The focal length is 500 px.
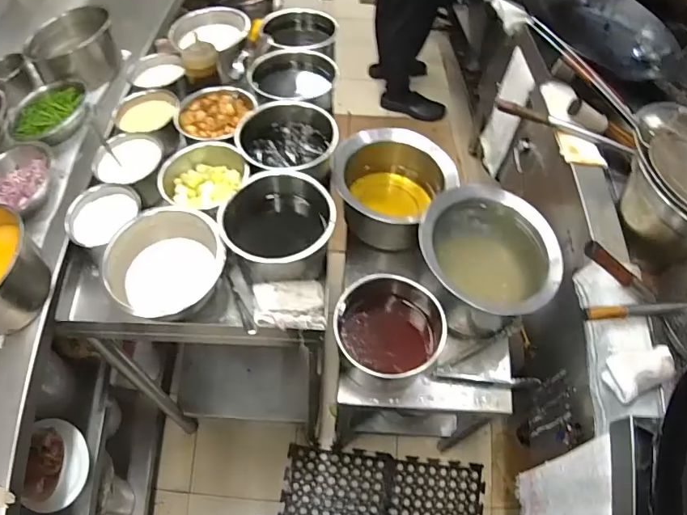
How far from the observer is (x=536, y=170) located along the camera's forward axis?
3.746 feet

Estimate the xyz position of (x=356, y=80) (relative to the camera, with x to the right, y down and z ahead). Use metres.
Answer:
(0.071, -0.797, 2.135)

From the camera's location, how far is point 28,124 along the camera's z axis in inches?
30.03

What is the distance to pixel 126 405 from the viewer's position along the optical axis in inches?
47.66

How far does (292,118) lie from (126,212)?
1.026 feet

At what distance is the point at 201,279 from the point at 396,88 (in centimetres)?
167.0

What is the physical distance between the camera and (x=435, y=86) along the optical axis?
7.053 feet

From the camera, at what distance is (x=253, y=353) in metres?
1.256

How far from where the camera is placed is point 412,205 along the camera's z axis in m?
1.156

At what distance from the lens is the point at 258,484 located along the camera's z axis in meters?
1.254

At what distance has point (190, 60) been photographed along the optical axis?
781mm

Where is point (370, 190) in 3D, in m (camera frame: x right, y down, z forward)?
(0.062, -0.153, 1.131)

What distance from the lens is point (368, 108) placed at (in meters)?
2.099

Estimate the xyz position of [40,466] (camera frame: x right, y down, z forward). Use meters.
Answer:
(-0.565, 0.368, 0.741)
